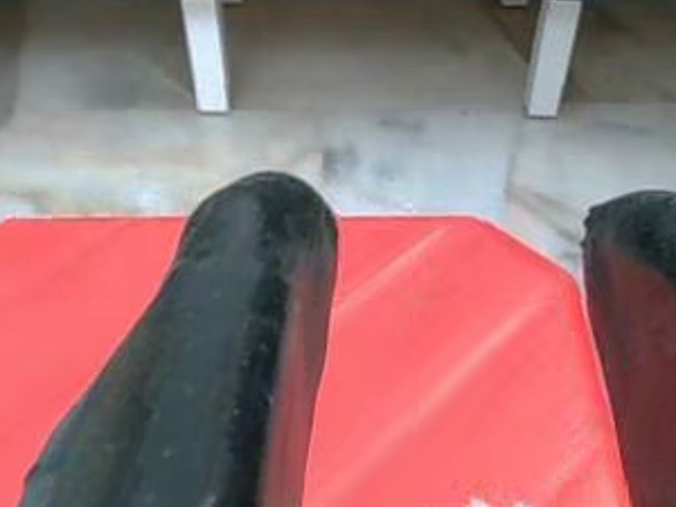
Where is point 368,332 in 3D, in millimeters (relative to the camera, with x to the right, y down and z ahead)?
(10, 29, 340)

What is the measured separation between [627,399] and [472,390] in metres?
0.241

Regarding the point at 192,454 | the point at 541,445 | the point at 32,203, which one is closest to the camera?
the point at 192,454

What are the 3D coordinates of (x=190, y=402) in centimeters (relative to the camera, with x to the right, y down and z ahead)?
(-1.0, 1.0, 6.2)

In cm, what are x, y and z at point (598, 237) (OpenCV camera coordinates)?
(2.7, -0.2, 9.3)

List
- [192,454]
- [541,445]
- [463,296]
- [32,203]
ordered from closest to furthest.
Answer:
[192,454] < [541,445] < [463,296] < [32,203]

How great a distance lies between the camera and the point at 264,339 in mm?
67

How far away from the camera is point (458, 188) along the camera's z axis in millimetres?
1038

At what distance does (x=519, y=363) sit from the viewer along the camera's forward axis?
32.9 centimetres

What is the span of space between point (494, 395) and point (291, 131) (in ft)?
2.692

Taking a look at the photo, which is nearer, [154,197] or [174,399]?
[174,399]

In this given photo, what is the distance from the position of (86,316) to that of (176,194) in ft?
2.291

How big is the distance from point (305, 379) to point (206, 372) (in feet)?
0.050

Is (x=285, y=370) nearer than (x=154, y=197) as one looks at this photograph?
Yes

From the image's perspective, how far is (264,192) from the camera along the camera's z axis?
0.086 m

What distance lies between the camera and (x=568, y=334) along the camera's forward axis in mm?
340

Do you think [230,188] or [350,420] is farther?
[350,420]

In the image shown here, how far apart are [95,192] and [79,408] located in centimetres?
100.5

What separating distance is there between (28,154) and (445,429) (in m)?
0.884

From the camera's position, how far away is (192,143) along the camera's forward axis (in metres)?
1.095

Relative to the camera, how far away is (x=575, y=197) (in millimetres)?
1028

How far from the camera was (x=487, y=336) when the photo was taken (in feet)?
1.110

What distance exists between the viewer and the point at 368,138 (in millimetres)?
1097
